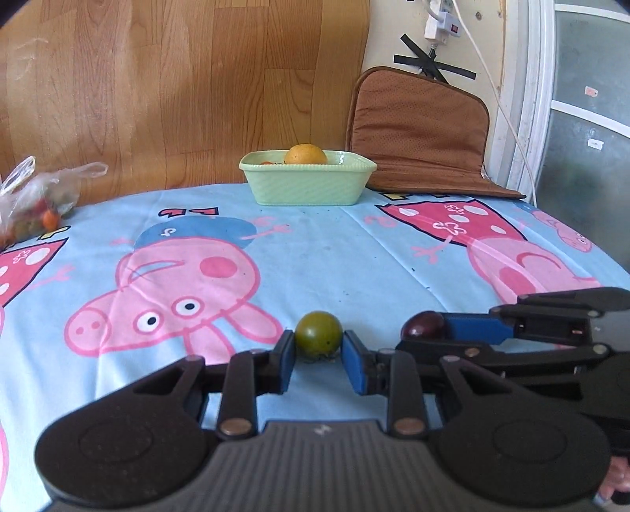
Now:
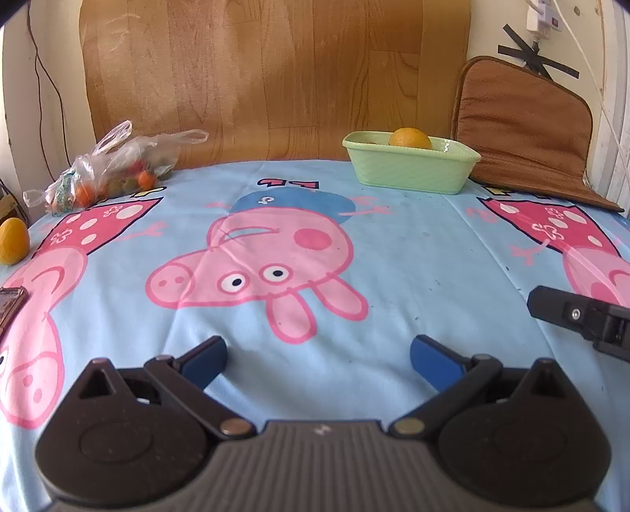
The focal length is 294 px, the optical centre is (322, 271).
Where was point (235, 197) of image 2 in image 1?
[138, 231]
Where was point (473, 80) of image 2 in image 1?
[367, 90]
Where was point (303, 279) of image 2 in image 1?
[215, 309]
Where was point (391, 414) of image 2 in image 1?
hidden
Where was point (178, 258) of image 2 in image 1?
[90, 303]
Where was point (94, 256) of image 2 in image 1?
[9, 309]
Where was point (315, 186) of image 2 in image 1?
[215, 212]
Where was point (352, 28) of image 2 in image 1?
[250, 47]
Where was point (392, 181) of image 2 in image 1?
[289, 199]
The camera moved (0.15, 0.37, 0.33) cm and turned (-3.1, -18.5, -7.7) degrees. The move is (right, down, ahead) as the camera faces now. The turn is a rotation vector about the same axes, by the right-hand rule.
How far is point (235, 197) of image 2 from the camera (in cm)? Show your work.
Same point in image 1: (138, 231)
Lens distortion: too large to triangulate
Estimated depth ≈ 31.3 cm
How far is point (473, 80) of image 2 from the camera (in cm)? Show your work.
Same point in image 1: (367, 90)
Lens distortion: too large to triangulate
Estimated depth ≈ 38.0 cm
